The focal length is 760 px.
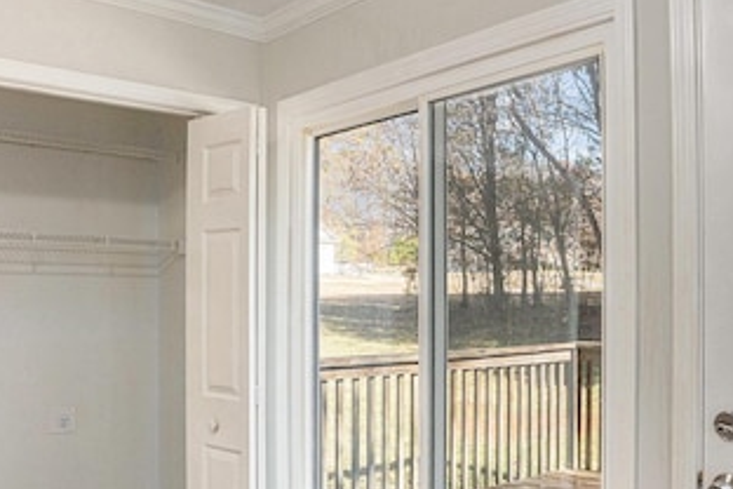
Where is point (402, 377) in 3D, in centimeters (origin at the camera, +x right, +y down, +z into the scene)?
(14, 50, 280)

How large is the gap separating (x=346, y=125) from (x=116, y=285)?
5.54 feet

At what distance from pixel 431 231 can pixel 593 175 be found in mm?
680

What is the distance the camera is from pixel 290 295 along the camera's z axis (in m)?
3.19

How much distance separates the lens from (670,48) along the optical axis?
6.06ft

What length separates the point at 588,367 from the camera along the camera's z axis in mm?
2138

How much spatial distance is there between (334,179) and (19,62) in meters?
1.19

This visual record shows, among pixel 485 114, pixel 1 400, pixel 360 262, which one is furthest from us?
pixel 1 400

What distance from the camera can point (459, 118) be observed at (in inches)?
102

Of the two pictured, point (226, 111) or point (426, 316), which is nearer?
point (426, 316)

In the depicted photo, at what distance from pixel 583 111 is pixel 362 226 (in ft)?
3.56

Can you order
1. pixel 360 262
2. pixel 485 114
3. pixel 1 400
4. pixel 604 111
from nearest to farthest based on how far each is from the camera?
pixel 604 111 → pixel 485 114 → pixel 360 262 → pixel 1 400

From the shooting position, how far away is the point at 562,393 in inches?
87.3

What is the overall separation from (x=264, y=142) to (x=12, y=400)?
1822 mm

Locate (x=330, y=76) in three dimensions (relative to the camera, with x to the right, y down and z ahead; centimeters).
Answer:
(-13, -65, 303)

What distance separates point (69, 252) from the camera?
387cm

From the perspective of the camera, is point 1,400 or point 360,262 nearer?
point 360,262

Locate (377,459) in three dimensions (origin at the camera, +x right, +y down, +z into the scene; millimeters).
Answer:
(48, 841, 2916)

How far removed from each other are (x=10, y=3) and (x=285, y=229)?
1.25 meters

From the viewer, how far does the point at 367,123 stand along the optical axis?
2950 mm

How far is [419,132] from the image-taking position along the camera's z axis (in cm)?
268

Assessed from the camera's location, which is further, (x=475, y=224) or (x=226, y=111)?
(x=226, y=111)

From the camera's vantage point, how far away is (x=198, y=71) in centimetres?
326
